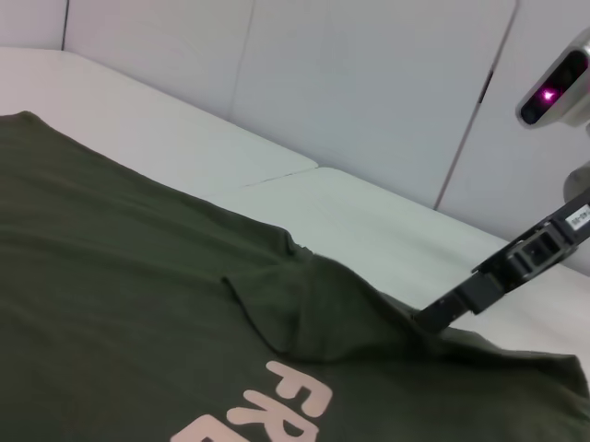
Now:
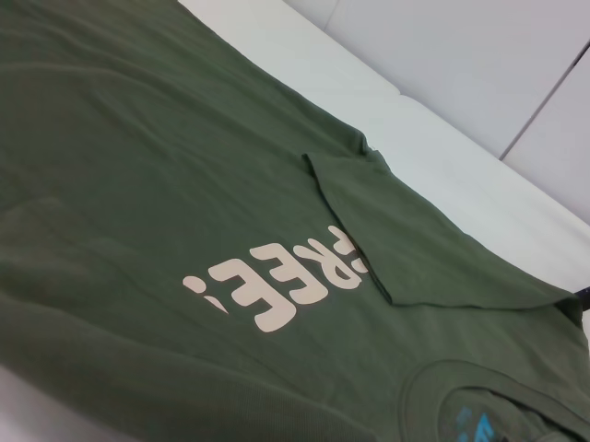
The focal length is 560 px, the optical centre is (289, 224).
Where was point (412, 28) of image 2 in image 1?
[313, 99]
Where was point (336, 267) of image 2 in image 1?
[285, 421]
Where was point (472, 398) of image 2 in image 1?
out of view
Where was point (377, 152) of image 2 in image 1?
[305, 249]
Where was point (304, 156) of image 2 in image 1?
[224, 279]
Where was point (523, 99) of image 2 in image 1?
[439, 146]
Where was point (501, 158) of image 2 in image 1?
[435, 207]
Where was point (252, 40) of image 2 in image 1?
[150, 151]
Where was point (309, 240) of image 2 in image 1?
[245, 394]
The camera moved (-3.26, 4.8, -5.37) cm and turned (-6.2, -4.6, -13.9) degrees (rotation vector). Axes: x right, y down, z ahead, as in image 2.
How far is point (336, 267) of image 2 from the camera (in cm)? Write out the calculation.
In image 1: (285, 421)
Lens distortion: small
Corrected for the turn = (285, 421) rotated by (6.2, 4.6, 13.9) degrees = (290, 354)
Shift in y = 354 - 267 = 87 px
Pixels from centre = 354 - 224 = 130 px
Depth = (focal length · move down - pixels from centre · move ahead) / shift = (560 · 4.8 - 130 · (-5.37)) / 87 = (2688 - (-698.1)) / 87 = 3386.1 / 87 = 38.9 cm
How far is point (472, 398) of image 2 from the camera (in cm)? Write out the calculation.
In image 1: out of view, so can't triangulate
Depth by eye ≈ 33.9 cm
